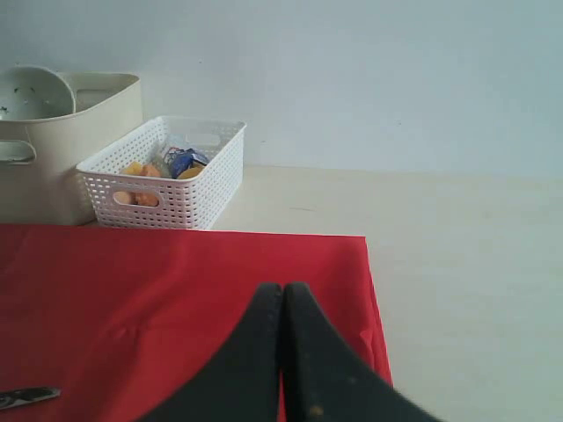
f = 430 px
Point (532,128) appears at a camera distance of 61.2cm.
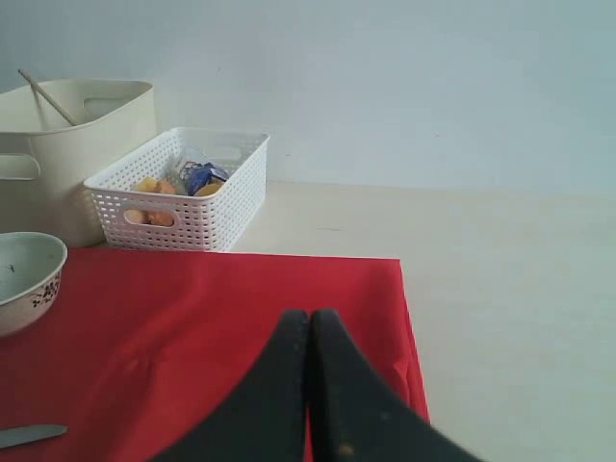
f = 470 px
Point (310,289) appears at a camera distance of 45.2cm.
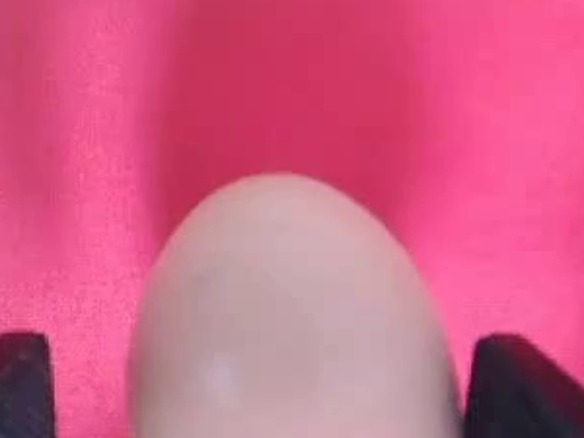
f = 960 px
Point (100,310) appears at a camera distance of 14.1cm.
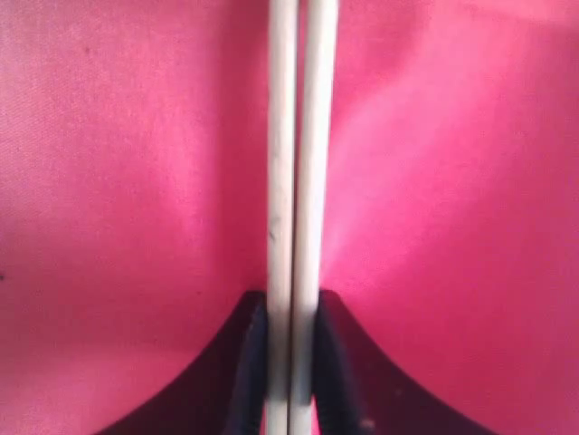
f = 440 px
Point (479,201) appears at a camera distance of 10.9cm.
